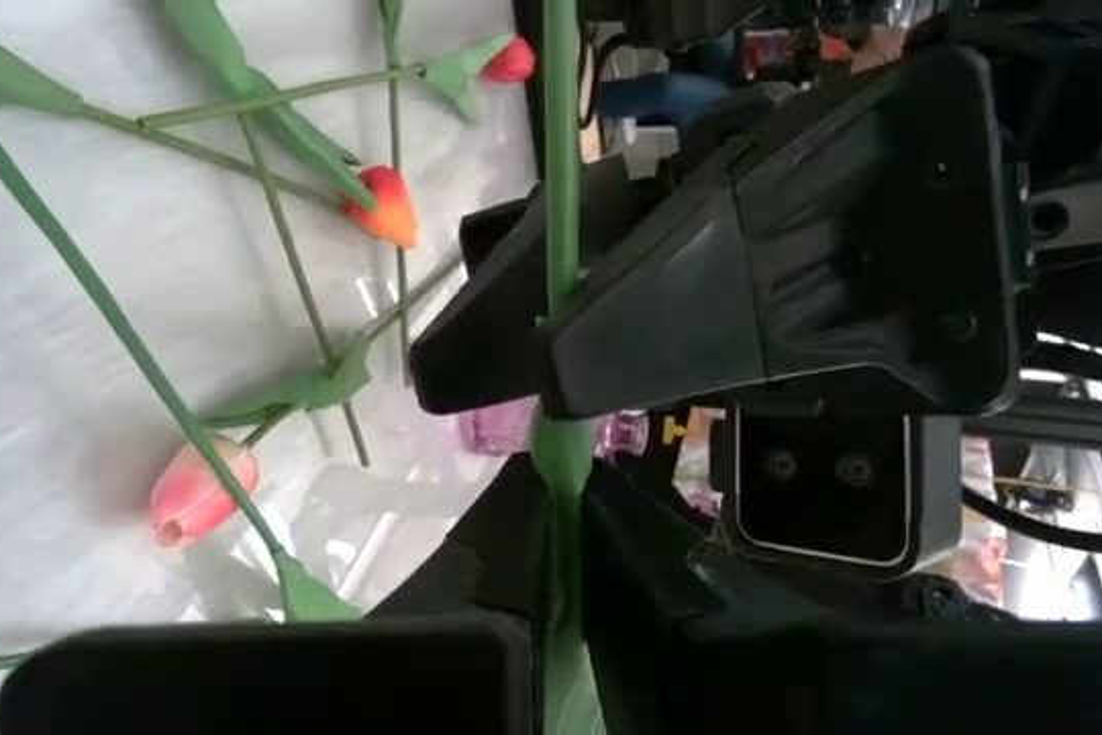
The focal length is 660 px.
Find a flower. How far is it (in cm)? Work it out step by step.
Location: (390, 223)
Opposite edges: (375, 236), (401, 178)
Apparent span = √((401 − 375)² + (236 − 178)²) = 64 px
Actual span ≈ 3.3 cm
Distance = focal length × actual span / apparent span = 660 × 3.3 / 64 = 34.0 cm
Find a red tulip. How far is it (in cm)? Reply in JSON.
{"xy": [513, 64], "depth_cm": 45.5}
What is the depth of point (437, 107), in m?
0.412
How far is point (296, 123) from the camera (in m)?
0.285
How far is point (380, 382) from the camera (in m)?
0.389
